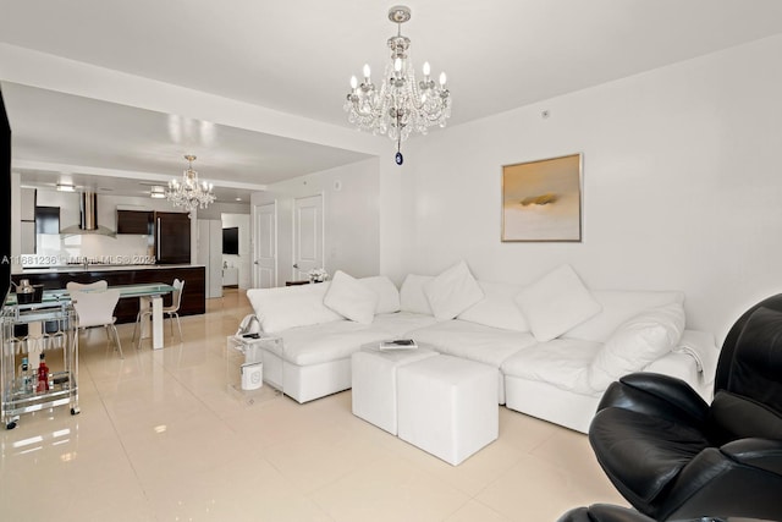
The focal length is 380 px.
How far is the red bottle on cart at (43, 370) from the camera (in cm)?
307.1
